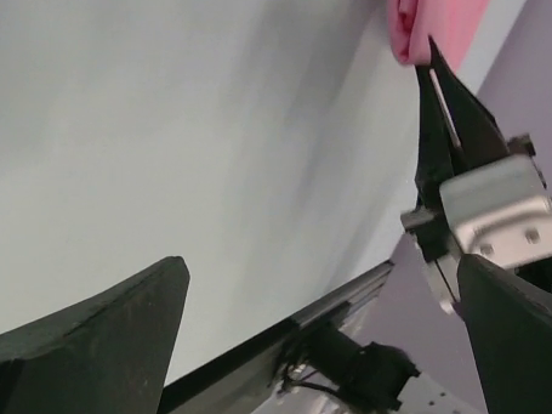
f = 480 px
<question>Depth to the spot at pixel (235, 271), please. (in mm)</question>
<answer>363</answer>
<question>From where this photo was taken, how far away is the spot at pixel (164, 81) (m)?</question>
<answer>0.207</answer>
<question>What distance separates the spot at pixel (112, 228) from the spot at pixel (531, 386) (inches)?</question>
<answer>7.5</answer>
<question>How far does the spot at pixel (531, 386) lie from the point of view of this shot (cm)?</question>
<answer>9.3</answer>
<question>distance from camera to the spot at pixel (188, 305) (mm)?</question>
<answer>332</answer>
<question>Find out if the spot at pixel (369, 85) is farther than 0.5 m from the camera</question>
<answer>nope</answer>
